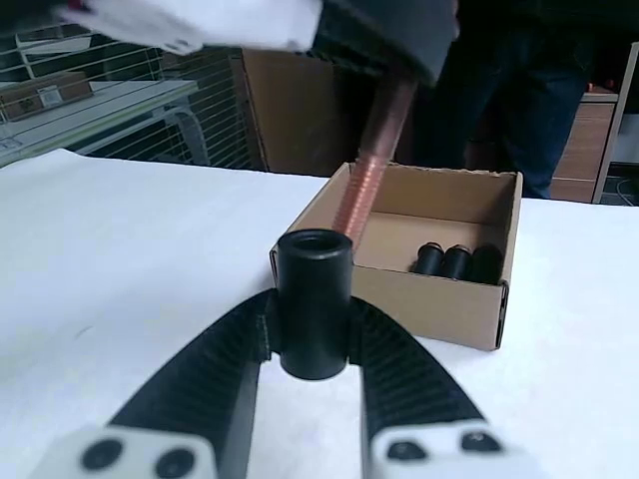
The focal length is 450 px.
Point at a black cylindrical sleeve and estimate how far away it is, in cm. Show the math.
Position in the image: (315, 304)
Edges: (314, 230), (314, 379)
Size in pixels = 379 - 230 = 149 px
Physical size ≈ 4.3 cm
Distance = focal length · physical size / size in pixels = 450 · 4.3 / 149 = 13.0 cm
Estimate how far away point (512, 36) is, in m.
0.804
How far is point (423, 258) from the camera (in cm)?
33.1
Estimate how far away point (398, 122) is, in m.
0.130
